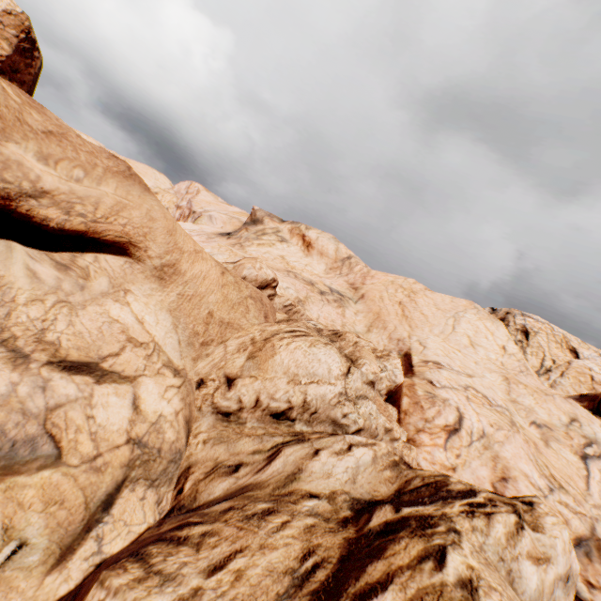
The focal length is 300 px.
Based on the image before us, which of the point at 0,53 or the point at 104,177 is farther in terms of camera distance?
the point at 0,53

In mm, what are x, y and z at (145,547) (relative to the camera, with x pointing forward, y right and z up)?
(4633, -2396, -3815)

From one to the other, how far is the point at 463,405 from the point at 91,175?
1804cm

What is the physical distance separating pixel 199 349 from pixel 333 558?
803 cm

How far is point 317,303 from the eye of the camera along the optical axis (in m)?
23.1

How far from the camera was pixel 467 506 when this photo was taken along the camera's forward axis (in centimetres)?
489

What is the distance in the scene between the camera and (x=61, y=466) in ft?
19.9

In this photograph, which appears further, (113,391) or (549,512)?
(113,391)

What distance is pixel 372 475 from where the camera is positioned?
6.80m

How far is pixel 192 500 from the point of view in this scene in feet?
24.5

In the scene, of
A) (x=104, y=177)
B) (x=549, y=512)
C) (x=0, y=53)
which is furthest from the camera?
(x=0, y=53)

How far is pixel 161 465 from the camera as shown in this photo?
7.88 metres

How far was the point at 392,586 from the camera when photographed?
3.49 meters

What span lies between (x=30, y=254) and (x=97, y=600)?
8.16 metres

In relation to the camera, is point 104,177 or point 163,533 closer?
point 163,533

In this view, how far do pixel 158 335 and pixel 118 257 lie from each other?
279cm

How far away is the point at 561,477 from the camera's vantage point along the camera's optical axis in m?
13.2

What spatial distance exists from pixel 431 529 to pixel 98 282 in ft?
31.5

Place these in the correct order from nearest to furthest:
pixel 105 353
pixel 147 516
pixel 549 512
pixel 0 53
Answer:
pixel 549 512, pixel 147 516, pixel 105 353, pixel 0 53

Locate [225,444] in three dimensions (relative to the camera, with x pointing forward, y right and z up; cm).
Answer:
(864, -215, -414)

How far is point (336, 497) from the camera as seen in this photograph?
6141mm

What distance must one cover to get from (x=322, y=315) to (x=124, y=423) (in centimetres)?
1613

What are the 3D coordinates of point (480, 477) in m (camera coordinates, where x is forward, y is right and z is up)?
(13.20, 7.90, -7.78)
